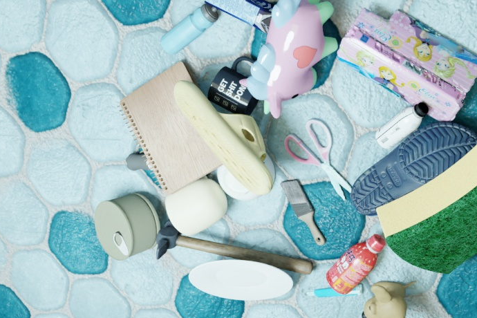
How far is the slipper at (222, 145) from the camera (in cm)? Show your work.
Edges: (180, 80), (267, 193)
True size parallel to the image plane: about 25.7 cm
Size in the image = sqrt((267 - 180)^2 + (193 - 80)^2) = 143 px
Focal length: about 630 px
Depth = focal length * true size / size in the image = 630 * 25.7 / 143 = 113.2 cm
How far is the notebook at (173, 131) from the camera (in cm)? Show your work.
Edges: (151, 79), (196, 180)
True size parallel to the image plane: about 21.3 cm
Size in the image = sqrt((196 - 151)^2 + (180 - 79)^2) = 111 px
Depth = focal length * true size / size in the image = 630 * 21.3 / 111 = 120.9 cm
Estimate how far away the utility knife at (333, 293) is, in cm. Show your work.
Edges: (313, 294), (362, 289)
True size parallel to the image plane: about 10.0 cm
Size in the image = sqrt((362 - 313)^2 + (294 - 289)^2) = 49 px
Depth = focal length * true size / size in the image = 630 * 10.0 / 49 = 128.6 cm
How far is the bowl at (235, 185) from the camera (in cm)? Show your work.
Edges: (219, 184), (275, 171)
True size parallel to the image plane: about 11.2 cm
Size in the image = sqrt((275 - 219)^2 + (184 - 171)^2) = 57 px
Depth = focal length * true size / size in the image = 630 * 11.2 / 57 = 123.8 cm
